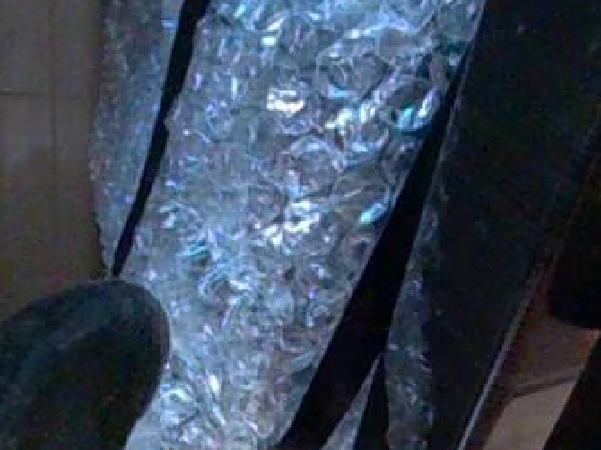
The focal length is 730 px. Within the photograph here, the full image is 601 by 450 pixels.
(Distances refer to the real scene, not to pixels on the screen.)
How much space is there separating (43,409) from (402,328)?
6.6 centimetres

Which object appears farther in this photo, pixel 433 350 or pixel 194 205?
pixel 194 205

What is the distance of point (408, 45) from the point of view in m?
0.109

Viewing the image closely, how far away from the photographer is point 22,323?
0.247ft

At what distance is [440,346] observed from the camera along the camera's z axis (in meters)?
0.110

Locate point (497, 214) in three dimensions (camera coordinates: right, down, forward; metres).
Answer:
(0.027, -0.001, 0.097)

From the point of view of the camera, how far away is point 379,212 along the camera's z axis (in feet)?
0.391

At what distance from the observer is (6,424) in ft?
0.205

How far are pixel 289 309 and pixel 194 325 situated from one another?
33 mm

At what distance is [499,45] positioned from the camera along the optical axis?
0.312ft

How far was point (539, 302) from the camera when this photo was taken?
93 millimetres

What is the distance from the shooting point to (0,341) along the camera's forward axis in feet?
0.238

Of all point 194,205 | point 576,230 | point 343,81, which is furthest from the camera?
point 194,205

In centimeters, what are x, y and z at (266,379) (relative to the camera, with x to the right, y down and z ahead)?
(-0.6, 2.9, 13.5)

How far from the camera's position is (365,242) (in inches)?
4.79

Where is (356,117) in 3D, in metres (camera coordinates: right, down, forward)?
(0.009, -0.017, 0.116)

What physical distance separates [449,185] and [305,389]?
50 millimetres

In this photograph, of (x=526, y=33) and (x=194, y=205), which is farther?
(x=194, y=205)

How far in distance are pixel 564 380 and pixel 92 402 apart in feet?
0.216

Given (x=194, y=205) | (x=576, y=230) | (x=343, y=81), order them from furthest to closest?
(x=194, y=205) > (x=343, y=81) > (x=576, y=230)

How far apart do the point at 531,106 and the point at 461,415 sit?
46 millimetres

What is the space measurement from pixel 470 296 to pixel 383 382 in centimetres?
3.0

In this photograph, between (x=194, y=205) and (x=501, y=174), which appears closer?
(x=501, y=174)
